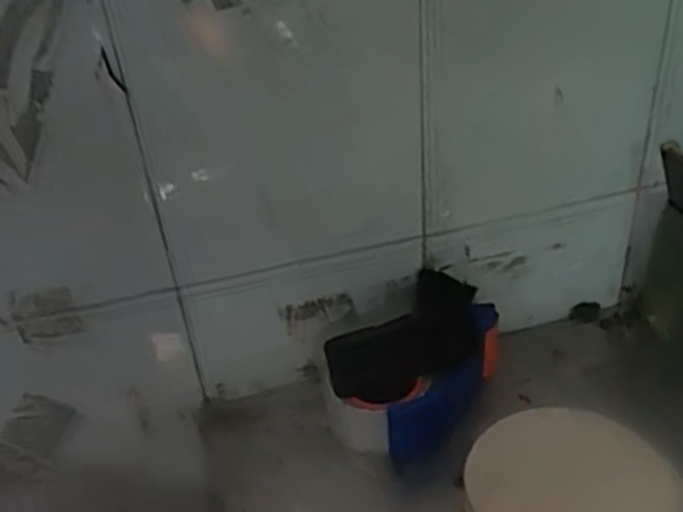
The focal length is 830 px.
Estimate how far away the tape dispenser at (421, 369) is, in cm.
68.4
